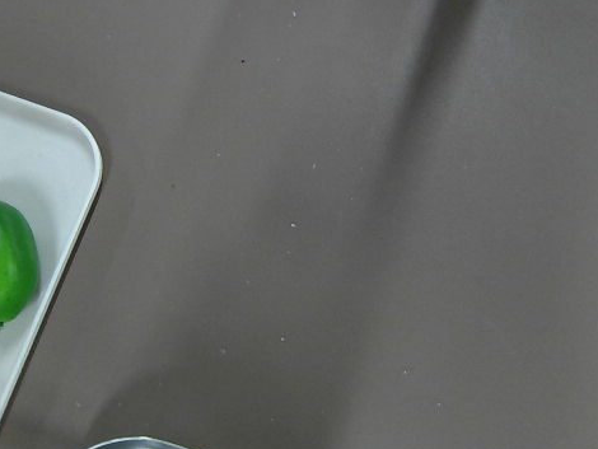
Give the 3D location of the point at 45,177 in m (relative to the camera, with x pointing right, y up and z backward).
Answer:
(-0.151, 0.028, -0.350)

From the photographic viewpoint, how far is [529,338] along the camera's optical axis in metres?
0.33

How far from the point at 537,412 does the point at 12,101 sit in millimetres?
352

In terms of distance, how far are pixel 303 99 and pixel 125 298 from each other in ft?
0.51

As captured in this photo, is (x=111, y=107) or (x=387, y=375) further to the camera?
(x=111, y=107)

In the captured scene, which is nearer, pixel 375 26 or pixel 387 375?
pixel 387 375

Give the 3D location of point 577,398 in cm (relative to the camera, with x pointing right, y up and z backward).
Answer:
(15.0, -9.4, -32.2)

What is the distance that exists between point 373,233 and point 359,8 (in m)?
0.14

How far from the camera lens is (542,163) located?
1.106 ft

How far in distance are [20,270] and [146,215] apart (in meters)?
0.07

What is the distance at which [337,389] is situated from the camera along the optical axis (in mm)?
329

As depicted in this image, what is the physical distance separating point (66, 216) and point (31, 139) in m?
0.05

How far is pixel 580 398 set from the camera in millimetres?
321

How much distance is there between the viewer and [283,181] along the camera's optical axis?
344 millimetres

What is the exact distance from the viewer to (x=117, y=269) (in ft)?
1.13

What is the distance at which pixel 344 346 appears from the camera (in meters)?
0.33

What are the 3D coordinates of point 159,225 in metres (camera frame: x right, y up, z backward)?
(-0.081, -0.001, -0.345)

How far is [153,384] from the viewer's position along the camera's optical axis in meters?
0.34

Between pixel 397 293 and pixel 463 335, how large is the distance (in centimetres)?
4.3

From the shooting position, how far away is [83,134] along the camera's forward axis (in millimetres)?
347

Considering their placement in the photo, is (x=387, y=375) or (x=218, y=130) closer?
(x=387, y=375)
